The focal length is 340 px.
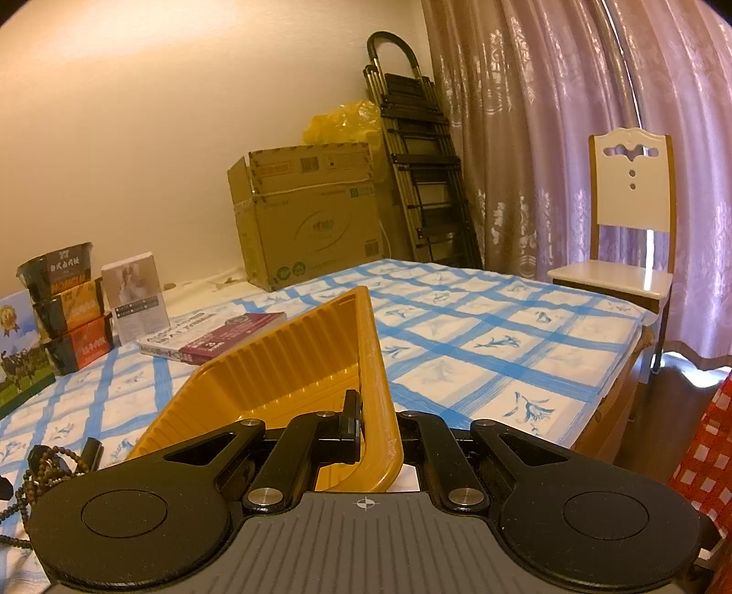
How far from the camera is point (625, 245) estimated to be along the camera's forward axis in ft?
3.478

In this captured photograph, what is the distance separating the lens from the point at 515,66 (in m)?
1.166

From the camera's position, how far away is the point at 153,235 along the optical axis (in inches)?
43.57

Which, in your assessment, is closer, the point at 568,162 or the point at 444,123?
the point at 568,162

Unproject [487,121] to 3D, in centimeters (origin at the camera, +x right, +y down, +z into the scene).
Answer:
(59.2, -95.2, 140.3)

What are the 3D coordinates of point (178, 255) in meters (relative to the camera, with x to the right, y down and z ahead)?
(-0.735, -0.235, 1.180)

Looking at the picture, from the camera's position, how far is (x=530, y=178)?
4.535 feet

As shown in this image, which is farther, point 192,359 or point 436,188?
point 436,188

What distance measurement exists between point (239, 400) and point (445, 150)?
1747 millimetres

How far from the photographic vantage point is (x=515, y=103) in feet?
4.150

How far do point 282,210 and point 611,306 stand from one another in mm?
806

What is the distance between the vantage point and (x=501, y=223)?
5.226 ft

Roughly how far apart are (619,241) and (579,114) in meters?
0.555

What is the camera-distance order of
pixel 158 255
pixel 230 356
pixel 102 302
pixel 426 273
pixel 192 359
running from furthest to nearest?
pixel 158 255
pixel 426 273
pixel 102 302
pixel 192 359
pixel 230 356

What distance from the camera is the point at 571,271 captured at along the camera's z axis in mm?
961

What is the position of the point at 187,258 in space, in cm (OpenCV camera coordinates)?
(-70.3, -22.4, 120.2)

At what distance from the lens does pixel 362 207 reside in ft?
3.326

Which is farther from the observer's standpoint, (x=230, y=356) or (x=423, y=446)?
(x=230, y=356)

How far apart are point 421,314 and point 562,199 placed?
1136 mm

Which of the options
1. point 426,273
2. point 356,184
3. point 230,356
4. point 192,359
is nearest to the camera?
point 230,356

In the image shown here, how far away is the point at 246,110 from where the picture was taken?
1.199 metres

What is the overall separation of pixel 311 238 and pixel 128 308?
52.9 cm

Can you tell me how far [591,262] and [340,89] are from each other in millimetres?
1358
